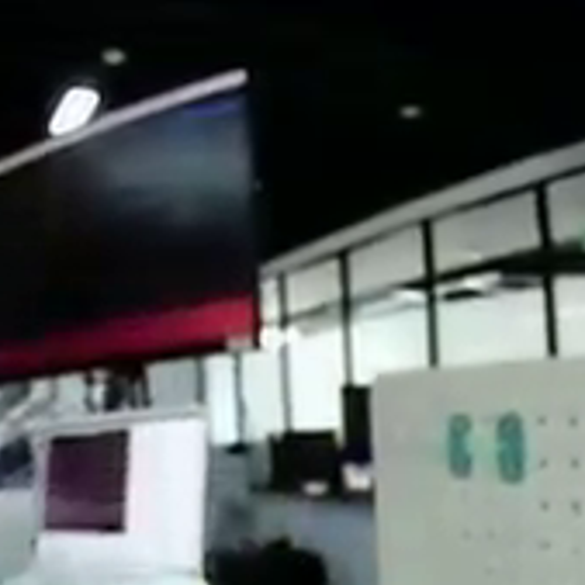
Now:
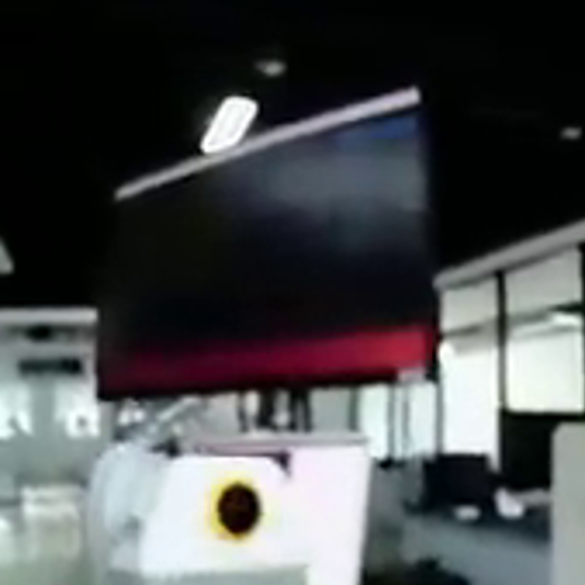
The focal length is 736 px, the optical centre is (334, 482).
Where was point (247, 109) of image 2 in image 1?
[89, 99]
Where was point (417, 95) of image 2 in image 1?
[244, 75]
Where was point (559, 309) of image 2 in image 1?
[403, 287]
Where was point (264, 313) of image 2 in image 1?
[101, 292]
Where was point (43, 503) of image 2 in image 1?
out of view
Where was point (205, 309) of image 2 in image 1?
[45, 292]
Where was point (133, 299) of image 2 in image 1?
out of view
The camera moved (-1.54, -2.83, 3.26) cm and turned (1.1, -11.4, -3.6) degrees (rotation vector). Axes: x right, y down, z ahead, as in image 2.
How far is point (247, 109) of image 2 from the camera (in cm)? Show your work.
In image 1: (89, 99)
Lens distortion: too large to triangulate
Depth ≈ 297.0 cm
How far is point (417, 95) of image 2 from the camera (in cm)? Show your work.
In image 1: (244, 75)
Lens distortion: too large to triangulate
Depth ≈ 75.8 cm
